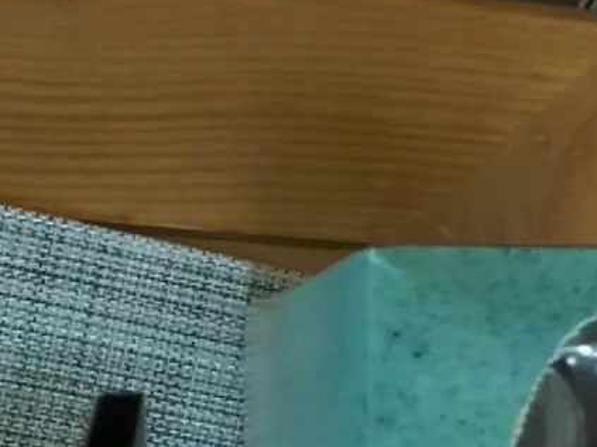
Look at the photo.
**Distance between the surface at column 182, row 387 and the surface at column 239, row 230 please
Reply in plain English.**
The surface at column 182, row 387 and the surface at column 239, row 230 are 5.0 cm apart.

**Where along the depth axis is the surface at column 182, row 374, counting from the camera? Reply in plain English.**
The image puts the surface at column 182, row 374 at a depth of 30.8 cm.

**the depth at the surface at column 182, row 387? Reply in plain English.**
From the lens, the surface at column 182, row 387 is about 30.7 cm away.

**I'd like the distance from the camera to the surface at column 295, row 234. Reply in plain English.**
The surface at column 295, row 234 sits 31.3 cm from the camera.

